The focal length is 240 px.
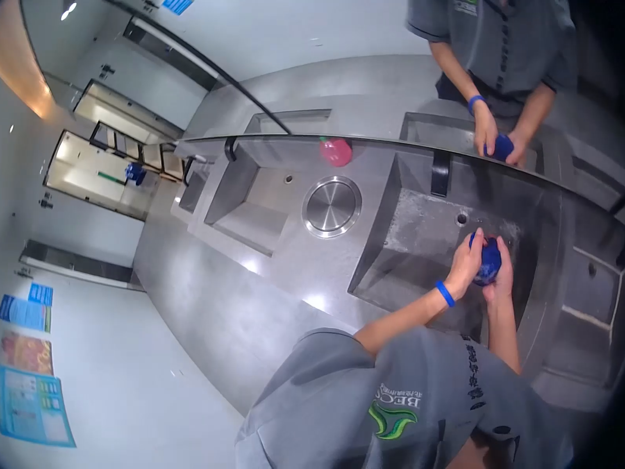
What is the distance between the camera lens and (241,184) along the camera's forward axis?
1.177m

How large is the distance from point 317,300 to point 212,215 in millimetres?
685

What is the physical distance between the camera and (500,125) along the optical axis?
1.539ft

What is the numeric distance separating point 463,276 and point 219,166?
1128mm

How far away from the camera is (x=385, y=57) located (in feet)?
5.707

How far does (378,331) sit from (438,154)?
396 mm

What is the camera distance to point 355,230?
0.684 m

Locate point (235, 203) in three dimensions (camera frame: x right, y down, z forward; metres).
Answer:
(-0.393, -0.162, 1.180)

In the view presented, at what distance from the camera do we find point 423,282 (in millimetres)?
673

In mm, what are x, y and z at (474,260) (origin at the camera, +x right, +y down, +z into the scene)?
(291, 47, 358)

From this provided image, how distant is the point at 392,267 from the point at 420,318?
1.273 feet

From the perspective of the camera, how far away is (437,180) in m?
0.483

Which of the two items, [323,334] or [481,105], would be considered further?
[481,105]

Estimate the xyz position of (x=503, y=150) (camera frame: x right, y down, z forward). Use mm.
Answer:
(422, -176, 376)

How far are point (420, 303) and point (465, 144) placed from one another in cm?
59.1

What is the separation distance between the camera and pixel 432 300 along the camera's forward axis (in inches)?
14.36

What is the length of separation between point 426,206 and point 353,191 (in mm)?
286

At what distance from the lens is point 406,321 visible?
1.179 ft

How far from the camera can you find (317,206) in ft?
2.502
